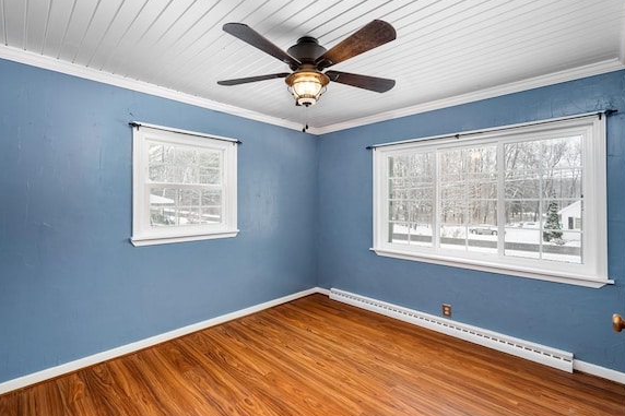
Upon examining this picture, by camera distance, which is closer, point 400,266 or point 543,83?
point 543,83

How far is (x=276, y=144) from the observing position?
12.8 ft

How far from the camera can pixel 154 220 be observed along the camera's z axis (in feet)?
9.41

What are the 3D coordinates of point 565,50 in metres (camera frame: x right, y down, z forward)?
(1.77, -1.10, 2.14)

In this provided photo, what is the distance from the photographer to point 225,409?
2001 mm

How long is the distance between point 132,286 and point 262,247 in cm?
147

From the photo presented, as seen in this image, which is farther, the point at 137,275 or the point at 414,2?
the point at 137,275

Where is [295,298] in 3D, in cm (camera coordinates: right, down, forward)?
(-23, 122, 413)

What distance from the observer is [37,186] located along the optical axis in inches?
86.6

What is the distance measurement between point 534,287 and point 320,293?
8.33ft

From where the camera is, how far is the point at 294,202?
414 centimetres

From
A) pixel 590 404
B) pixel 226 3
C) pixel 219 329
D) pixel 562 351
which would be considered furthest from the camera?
pixel 219 329

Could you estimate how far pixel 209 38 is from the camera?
6.44 feet

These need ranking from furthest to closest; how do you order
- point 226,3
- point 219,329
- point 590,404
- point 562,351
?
point 219,329
point 562,351
point 590,404
point 226,3

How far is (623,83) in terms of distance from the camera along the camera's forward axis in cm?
228

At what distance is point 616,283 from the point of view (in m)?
2.33

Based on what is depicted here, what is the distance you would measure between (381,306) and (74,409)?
2.92m

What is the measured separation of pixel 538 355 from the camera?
2612 millimetres

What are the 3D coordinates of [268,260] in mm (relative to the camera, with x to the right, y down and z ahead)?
(-560, 654, 3814)

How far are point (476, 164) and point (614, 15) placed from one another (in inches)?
58.1

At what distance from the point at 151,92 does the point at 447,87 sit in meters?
2.76

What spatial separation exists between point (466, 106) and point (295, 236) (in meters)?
2.51

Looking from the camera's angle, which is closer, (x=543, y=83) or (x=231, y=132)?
(x=543, y=83)
